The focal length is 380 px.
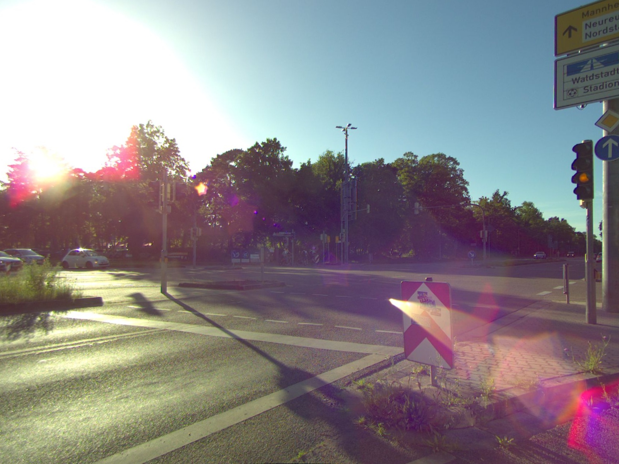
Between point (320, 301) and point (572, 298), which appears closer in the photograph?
point (320, 301)

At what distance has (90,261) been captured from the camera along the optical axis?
28091 mm

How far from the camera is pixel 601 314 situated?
807 cm

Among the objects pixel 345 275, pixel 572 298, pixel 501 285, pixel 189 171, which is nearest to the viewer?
pixel 572 298

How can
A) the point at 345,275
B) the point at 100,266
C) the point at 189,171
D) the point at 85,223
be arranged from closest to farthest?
the point at 345,275 < the point at 100,266 < the point at 189,171 < the point at 85,223

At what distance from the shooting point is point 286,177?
57.0 metres

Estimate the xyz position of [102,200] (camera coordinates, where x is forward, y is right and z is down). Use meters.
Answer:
(46.65, -25.84, -3.79)

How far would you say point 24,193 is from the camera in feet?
223

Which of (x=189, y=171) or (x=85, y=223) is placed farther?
(x=85, y=223)

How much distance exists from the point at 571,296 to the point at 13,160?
92.1 metres

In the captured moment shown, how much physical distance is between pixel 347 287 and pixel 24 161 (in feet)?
261

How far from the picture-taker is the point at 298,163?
183 ft

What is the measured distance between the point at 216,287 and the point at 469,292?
7.80 m

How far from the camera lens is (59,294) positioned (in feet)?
27.7

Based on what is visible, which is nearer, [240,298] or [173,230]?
[240,298]

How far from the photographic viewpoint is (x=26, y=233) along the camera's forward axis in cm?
7565

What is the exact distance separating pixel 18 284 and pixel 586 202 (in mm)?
12022

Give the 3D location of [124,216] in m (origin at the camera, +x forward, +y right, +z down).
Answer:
(47.05, -23.19, -1.88)

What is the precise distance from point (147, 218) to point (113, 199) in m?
4.97

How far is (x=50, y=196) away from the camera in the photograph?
218 feet

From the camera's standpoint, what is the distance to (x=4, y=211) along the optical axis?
7069 cm

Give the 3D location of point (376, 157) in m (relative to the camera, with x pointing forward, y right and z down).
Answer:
(67.60, 11.69, -12.52)

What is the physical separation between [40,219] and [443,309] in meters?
85.4
